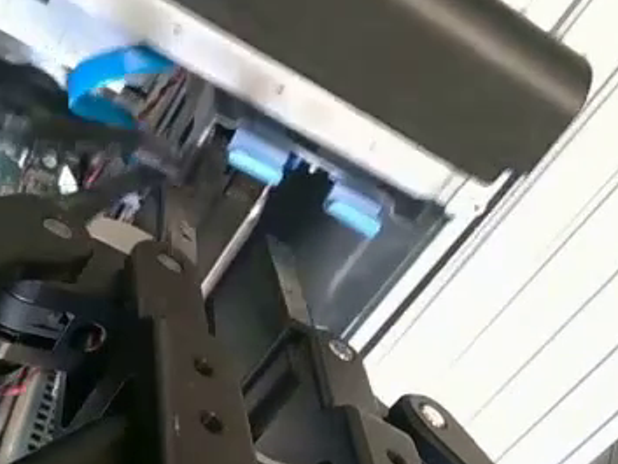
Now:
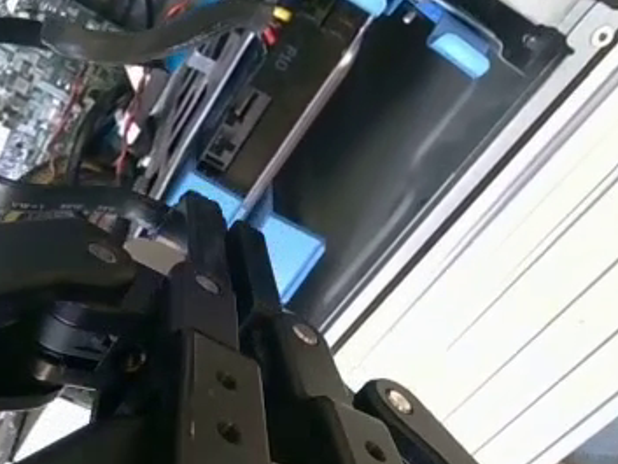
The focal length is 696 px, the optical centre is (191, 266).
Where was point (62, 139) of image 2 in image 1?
hidden
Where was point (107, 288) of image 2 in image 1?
on the gripper
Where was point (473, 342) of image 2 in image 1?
hidden
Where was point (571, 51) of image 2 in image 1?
[450, 218]
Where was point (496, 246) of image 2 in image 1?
[429, 333]
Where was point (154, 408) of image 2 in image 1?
on the gripper
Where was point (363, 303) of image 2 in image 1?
hidden
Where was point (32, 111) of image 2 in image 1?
out of view
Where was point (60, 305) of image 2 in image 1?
on the gripper
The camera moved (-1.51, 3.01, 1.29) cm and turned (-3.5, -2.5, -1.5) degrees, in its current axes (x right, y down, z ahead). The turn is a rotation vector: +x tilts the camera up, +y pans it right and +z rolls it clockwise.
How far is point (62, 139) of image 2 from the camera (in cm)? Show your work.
Match in image 1: hidden, so can't triangulate
Depth by eye ≈ 34.3 cm
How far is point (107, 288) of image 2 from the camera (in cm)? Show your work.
Match in image 1: it moves with the camera, so can't triangulate
Depth by eye ≈ 10.8 cm
